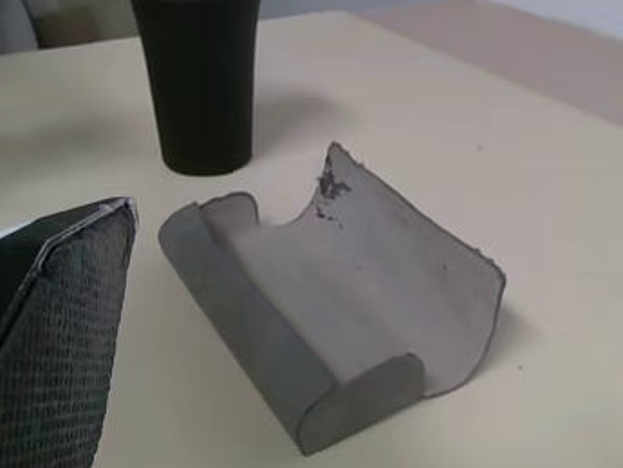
> Would you say the surface at (x=141, y=143) sits under 10 inches away from the camera? (yes/no)
No
> How much distance lies between the surface at (x=371, y=346) and the surface at (x=141, y=143), point to point?
10 inches
> Which one is farther, camera-wise: the surface at (x=123, y=134) or the surface at (x=371, y=346)?
The surface at (x=123, y=134)
> Depth estimate for the surface at (x=262, y=367), please.
11 inches
> Determine whether the surface at (x=288, y=217) is located at a distance greater than 20 inches from the camera. (yes/no)
No
